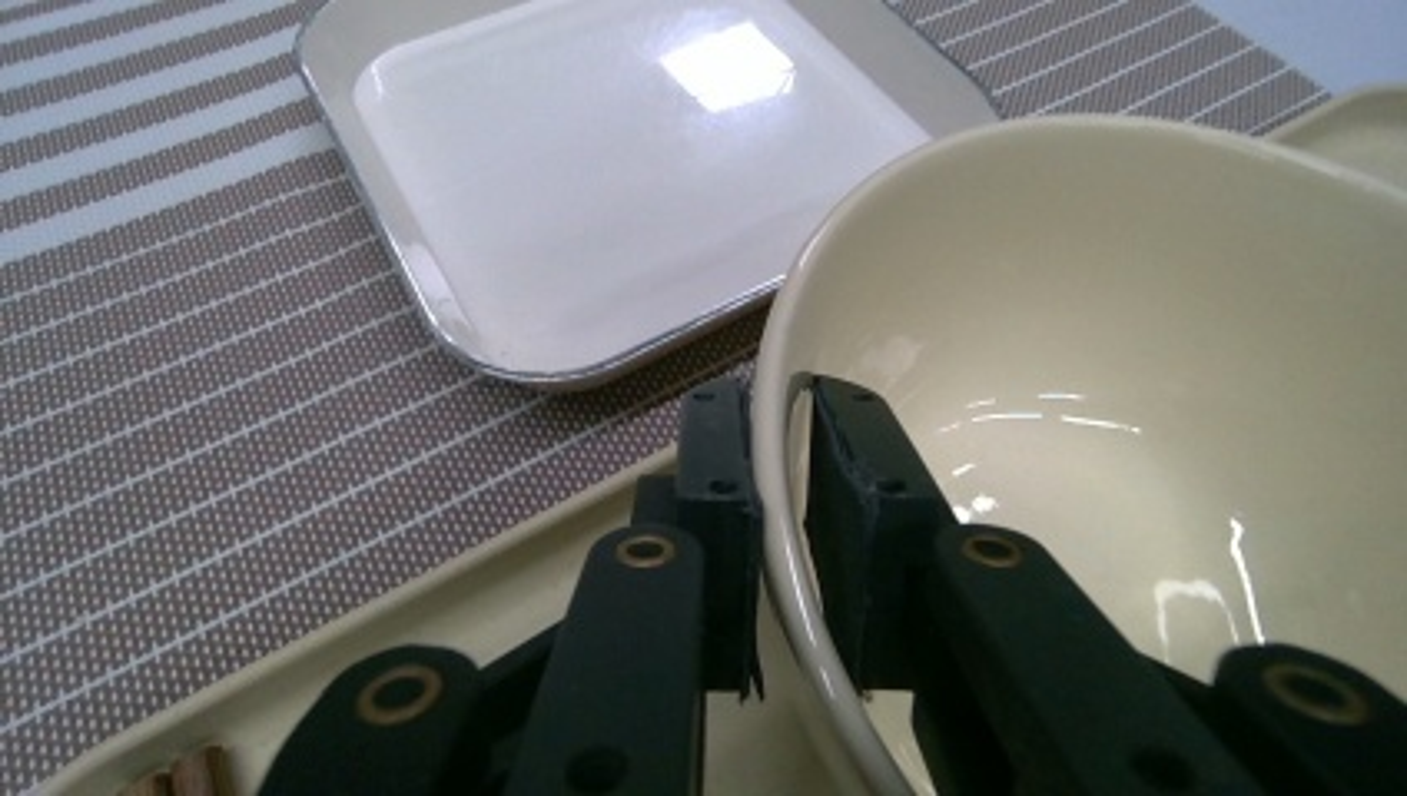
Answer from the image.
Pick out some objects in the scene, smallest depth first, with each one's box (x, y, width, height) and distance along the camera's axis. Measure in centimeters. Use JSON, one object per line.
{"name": "beige tray", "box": [40, 451, 813, 345], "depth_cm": 13.6}
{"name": "white square plate", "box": [299, 0, 697, 388], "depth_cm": 18.9}

